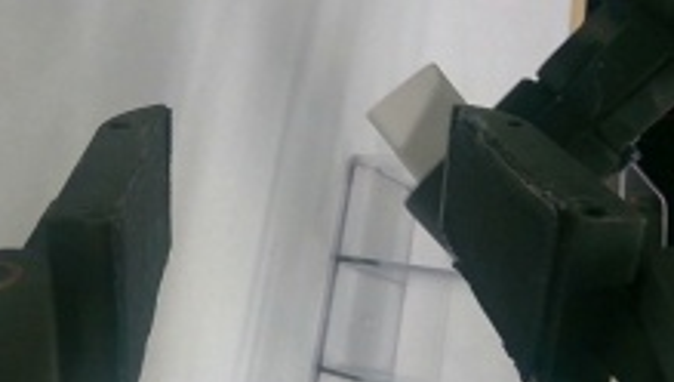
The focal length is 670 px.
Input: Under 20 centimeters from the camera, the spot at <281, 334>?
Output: No
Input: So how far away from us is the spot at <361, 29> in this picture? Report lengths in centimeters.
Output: Approximately 28 centimeters.
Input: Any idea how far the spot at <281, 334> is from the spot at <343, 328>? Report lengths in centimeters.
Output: ~3 centimeters
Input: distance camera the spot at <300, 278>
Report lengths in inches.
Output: I'd say 10 inches.
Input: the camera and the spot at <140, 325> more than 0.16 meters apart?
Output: No
